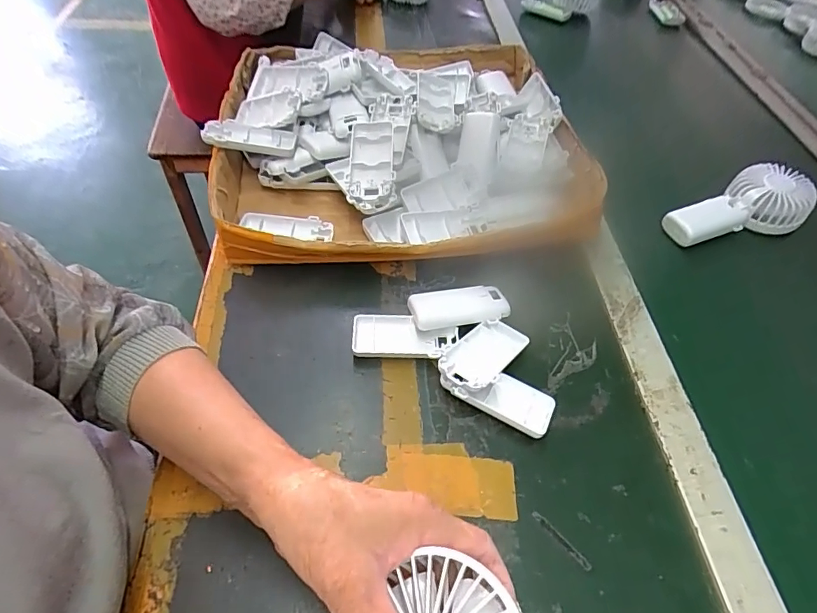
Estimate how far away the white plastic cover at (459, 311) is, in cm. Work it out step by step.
Edge pixels: (411, 314), (507, 300)
Actual size ≈ 9.3 cm
Size in the image = √((507 − 411)² + (314 − 300)²) = 97 px
Focal length ≈ 480 px
Depth = focal length × actual size ÷ size in the image = 480 × 9.3 ÷ 97 = 46.0 cm
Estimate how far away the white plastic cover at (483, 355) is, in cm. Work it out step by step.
Edge pixels: (444, 387), (515, 329)
Actual size ≈ 8.1 cm
Size in the image = √((515 − 444)² + (387 − 329)²) = 92 px
Depth = focal length × actual size ÷ size in the image = 480 × 8.1 ÷ 92 = 42.3 cm
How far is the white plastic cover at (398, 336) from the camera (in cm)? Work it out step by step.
Edge pixels: (352, 335), (458, 338)
Actual size ≈ 9.8 cm
Size in the image = √((458 − 352)² + (338 − 335)²) = 106 px
Depth = focal length × actual size ÷ size in the image = 480 × 9.8 ÷ 106 = 44.4 cm
